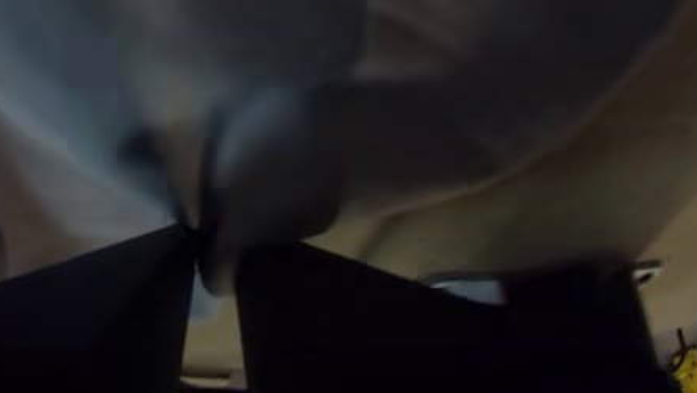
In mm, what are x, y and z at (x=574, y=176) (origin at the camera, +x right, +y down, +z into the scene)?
(48, -2, 107)

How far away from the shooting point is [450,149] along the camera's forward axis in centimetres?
9.1

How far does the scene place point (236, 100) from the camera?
2.93 inches

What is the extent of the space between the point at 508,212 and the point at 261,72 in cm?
6.6

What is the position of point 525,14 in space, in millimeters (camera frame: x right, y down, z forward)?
(26, -24, 71)

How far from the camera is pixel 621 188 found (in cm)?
11.6

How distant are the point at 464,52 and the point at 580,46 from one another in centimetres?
2.0

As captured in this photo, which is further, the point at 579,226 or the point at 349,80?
the point at 579,226

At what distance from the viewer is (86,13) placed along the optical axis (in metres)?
0.06

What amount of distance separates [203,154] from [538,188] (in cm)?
6.8

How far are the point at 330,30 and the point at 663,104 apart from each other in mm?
75

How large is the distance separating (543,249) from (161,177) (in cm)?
9.7

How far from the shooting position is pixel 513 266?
0.14m

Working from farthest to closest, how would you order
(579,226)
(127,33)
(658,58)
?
(579,226), (658,58), (127,33)

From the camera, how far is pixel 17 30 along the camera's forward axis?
58 mm

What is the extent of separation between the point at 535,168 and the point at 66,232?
3.66 inches

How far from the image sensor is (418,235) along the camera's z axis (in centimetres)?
11.5

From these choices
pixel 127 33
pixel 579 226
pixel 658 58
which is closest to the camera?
pixel 127 33

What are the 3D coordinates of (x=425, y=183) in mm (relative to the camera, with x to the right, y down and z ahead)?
(14, -2, 98)

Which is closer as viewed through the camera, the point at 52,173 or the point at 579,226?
the point at 52,173

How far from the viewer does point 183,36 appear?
65 mm

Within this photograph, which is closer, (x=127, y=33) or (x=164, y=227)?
(x=127, y=33)

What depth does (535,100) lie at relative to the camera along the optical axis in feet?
0.28
